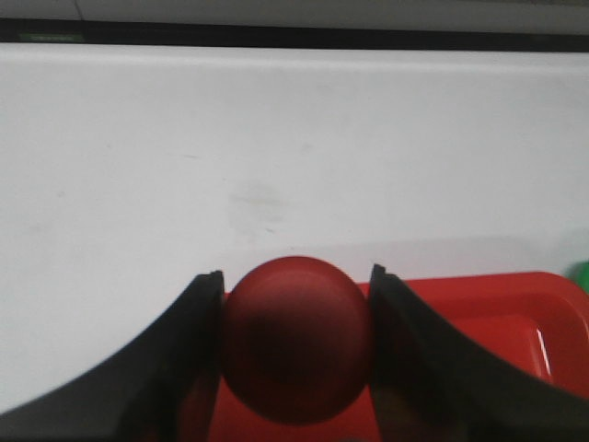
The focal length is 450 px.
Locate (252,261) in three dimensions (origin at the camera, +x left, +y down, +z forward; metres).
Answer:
(0.026, 0.037, 0.278)

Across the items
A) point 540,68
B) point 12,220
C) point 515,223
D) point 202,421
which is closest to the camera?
point 202,421

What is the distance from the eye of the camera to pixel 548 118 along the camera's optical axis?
0.35 meters

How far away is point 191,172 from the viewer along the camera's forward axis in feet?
0.96

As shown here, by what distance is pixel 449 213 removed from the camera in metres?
0.31

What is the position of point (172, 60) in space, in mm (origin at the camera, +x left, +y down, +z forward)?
(86, -99, 319)

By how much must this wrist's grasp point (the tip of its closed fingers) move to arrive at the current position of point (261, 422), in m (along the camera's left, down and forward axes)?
(0.018, 0.087, 0.134)

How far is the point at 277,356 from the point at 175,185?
0.21m

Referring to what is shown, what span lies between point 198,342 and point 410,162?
0.849 feet

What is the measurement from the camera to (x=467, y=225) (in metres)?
0.31

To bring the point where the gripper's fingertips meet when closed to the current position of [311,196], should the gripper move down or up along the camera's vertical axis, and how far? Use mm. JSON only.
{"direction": "up", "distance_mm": 37}

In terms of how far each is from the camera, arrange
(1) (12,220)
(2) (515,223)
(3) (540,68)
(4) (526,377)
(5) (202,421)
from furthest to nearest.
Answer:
(3) (540,68), (2) (515,223), (1) (12,220), (5) (202,421), (4) (526,377)

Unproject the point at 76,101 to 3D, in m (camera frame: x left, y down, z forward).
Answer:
(0.143, -0.066, 0.299)

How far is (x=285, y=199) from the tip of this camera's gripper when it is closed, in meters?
0.18

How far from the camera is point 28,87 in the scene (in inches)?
11.72

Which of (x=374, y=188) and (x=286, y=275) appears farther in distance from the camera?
(x=374, y=188)

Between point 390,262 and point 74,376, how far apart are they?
193 mm

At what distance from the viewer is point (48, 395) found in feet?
0.20

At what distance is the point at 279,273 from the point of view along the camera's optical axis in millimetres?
102

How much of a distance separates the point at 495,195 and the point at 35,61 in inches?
12.77

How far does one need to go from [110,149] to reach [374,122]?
17.9 cm

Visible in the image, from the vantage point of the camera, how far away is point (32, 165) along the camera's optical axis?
11.09 inches

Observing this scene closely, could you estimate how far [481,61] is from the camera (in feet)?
1.17

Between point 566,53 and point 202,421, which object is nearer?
point 202,421

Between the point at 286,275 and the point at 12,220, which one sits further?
the point at 12,220

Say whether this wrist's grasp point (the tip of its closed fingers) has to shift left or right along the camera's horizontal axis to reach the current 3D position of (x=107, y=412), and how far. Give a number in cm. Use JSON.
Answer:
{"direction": "left", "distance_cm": 2.3}

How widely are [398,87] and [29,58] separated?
10.03 inches
